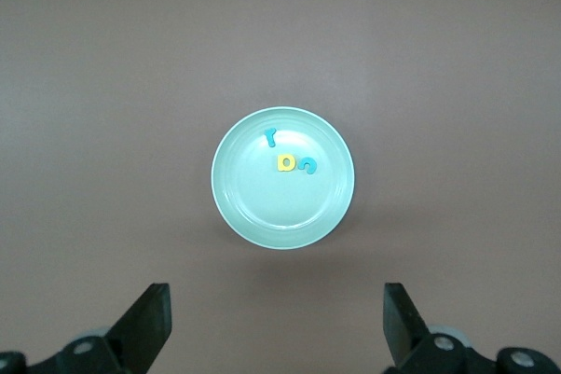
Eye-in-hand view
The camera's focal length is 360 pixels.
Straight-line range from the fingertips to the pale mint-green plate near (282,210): 14in.
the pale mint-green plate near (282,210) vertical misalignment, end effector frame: Down 2in.
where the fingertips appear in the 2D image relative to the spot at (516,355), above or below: Above.
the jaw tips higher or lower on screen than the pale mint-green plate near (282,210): Lower.
